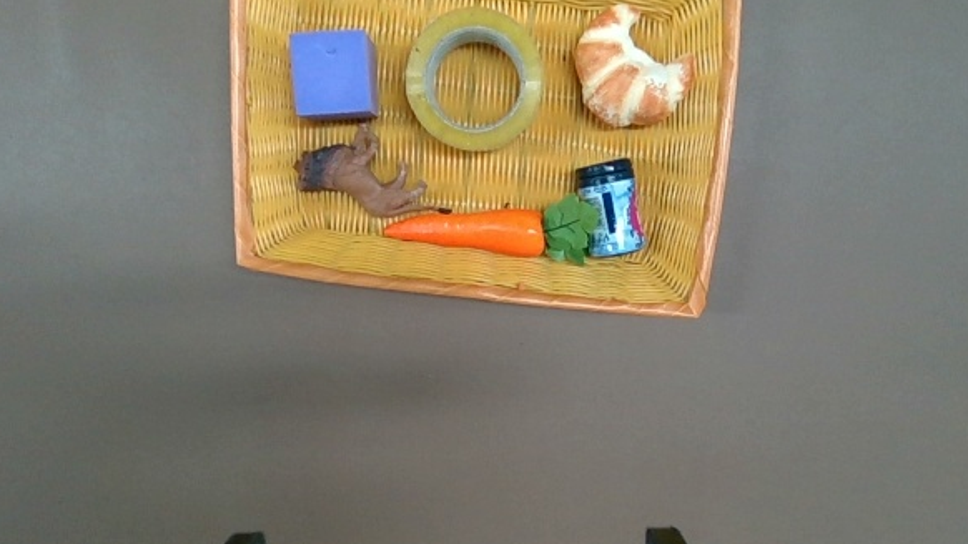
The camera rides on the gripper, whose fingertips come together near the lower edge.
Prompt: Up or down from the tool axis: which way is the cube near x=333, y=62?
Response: Up

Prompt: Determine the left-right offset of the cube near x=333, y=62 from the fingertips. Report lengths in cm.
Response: 11.7 centimetres left

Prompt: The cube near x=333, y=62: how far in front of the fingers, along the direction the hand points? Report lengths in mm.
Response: Approximately 368 millimetres

